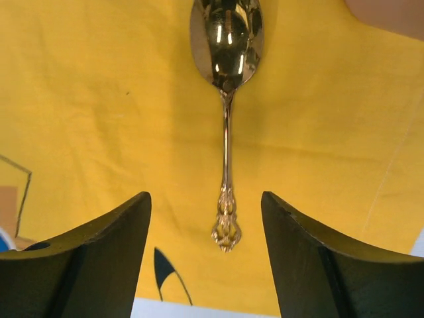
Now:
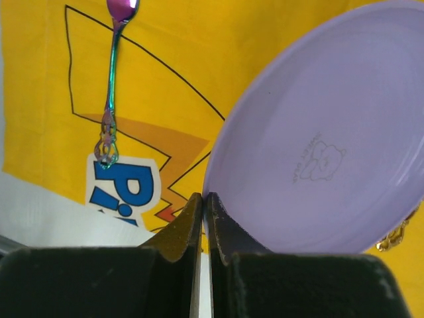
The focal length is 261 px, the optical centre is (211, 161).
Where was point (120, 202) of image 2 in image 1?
out of view
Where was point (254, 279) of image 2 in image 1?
on the gripper
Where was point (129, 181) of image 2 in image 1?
out of view
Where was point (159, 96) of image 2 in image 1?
out of view
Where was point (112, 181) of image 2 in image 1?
out of view
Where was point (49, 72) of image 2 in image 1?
out of view
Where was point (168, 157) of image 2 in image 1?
out of view
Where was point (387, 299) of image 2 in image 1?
on the gripper
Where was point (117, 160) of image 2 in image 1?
out of view
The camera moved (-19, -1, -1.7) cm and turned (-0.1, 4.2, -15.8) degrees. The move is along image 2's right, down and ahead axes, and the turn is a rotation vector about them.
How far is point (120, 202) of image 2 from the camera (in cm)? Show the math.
In image 1: out of view, so can't triangulate
Depth by eye: about 28.5 cm
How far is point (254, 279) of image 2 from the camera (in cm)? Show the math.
In image 1: it moves with the camera, so can't triangulate
Depth by eye: about 3.2 cm
